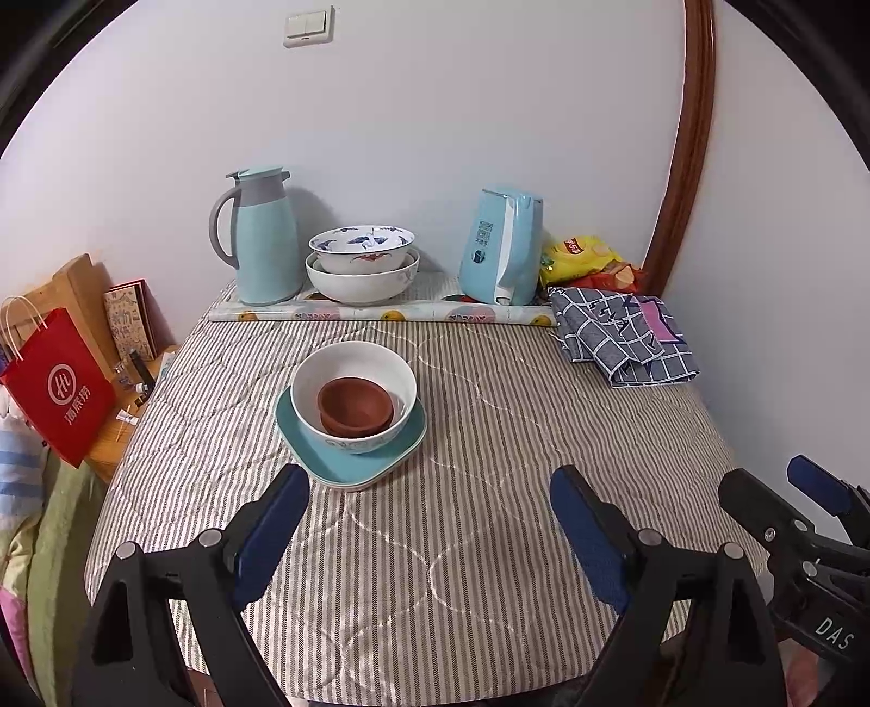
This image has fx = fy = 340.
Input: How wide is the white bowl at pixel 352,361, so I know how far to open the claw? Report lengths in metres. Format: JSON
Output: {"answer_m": 0.124}
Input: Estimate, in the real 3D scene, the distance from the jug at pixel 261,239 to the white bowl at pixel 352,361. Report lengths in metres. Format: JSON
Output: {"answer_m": 0.308}
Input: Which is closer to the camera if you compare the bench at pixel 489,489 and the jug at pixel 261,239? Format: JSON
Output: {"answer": "bench"}
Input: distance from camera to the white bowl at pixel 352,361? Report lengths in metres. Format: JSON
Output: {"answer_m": 0.353}
